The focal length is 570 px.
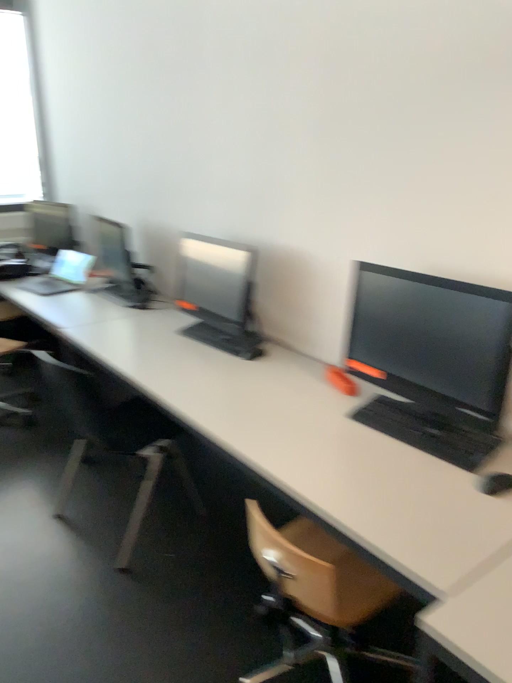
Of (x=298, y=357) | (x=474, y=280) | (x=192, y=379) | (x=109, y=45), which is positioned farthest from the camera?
(x=109, y=45)

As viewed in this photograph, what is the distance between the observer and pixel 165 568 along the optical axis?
223 cm

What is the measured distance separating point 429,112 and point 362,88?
32 centimetres

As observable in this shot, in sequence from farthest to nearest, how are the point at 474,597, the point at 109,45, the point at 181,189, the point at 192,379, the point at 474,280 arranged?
the point at 109,45, the point at 181,189, the point at 192,379, the point at 474,280, the point at 474,597

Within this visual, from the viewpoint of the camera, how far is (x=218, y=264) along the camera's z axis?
8.76ft

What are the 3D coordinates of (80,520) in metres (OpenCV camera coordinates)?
(-0.78, 0.83, 2.52)

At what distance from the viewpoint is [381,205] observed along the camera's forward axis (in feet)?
6.74

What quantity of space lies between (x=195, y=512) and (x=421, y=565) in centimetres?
145

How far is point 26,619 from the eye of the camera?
200 cm

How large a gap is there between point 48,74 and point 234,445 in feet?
14.7

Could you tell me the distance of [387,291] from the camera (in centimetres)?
190

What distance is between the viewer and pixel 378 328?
200 cm

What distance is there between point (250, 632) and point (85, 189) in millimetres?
3783

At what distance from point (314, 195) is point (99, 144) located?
2.53m

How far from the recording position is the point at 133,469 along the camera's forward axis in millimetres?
2955

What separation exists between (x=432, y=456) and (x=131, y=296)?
7.62 feet

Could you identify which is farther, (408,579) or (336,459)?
(336,459)

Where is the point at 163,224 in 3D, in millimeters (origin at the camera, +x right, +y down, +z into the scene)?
(-579, -689, 3561)

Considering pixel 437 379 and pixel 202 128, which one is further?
pixel 202 128

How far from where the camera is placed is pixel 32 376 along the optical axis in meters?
4.10

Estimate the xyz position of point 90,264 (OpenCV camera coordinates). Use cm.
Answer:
(-111, -47, 385)

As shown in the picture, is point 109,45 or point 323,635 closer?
point 323,635

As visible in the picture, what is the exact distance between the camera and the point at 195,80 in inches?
117
